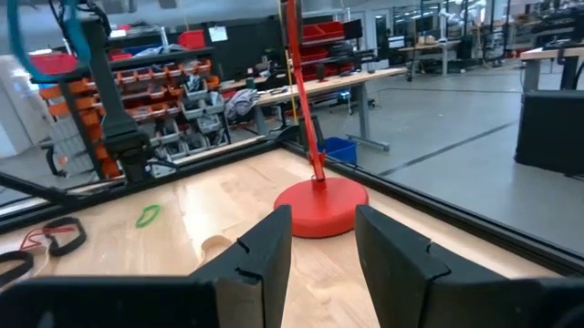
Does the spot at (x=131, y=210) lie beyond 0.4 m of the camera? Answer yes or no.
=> yes
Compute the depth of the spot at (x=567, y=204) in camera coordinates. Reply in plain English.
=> Its depth is about 1.69 m.
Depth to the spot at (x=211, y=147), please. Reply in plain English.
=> Depth: 2.30 m.
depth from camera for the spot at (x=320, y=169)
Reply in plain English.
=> That's 0.43 m.
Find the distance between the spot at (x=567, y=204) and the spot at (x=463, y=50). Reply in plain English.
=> That's roughly 4.71 m.
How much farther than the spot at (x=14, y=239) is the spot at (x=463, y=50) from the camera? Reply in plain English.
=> by 4.89 m
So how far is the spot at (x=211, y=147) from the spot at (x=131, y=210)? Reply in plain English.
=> roughly 1.76 m
